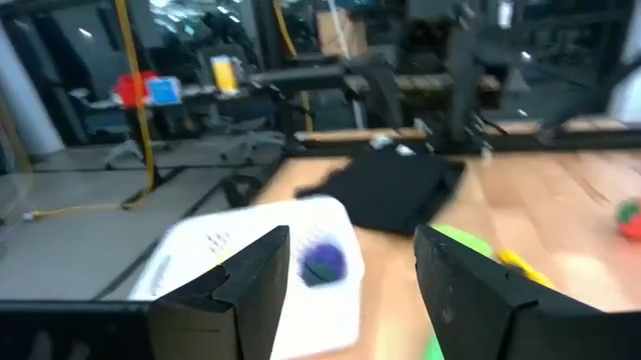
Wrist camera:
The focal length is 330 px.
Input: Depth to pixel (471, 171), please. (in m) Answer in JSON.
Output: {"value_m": 0.584}
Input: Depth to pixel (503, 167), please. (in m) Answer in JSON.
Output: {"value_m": 0.580}
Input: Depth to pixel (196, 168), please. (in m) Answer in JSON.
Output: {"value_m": 3.115}
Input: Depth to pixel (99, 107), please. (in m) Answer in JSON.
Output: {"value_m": 2.390}
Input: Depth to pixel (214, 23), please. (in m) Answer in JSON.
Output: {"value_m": 3.449}
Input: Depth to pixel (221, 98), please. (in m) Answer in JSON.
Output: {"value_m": 1.958}
